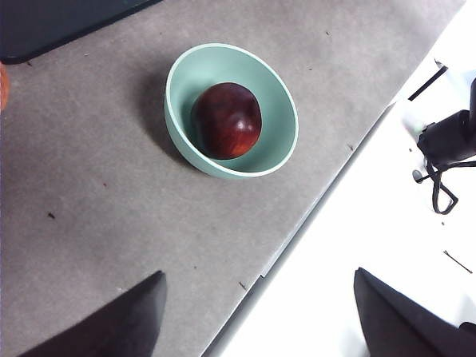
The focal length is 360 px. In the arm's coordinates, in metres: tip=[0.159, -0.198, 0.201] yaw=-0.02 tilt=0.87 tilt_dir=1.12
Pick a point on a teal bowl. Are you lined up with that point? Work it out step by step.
Teal bowl: at (206, 65)
Going straight down, the gripper lands at: (156, 318)
Error right in the image ≈ 0.013 m
Error up in the image ≈ 0.214 m
Image right, in the arm's axes = (cos(yaw), sin(yaw)) = (cos(-0.02), sin(-0.02)) = (1.000, -0.020)
Image up, in the arm's axes = (-sin(yaw), cos(yaw)) = (0.020, 1.000)
Move = error right × image right + error up × image up = 0.013 × (1.000, -0.020) + 0.214 × (0.020, 1.000) = (0.017, 0.214) m
New position = tip + move = (0.159, -0.198) + (0.017, 0.214) = (0.176, 0.016) m
Length of the move = √(0.017² + 0.214²) = 0.215 m
Lined up (within 0.02 m)? 0.215 ≥ 0.02, so no
